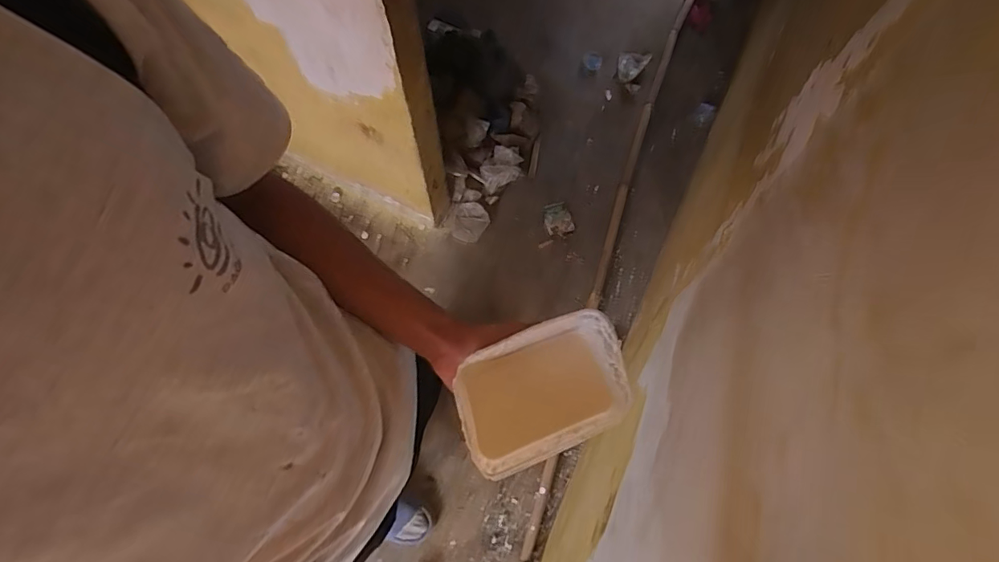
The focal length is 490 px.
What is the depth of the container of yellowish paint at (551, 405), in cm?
50.0
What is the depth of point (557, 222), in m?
1.681
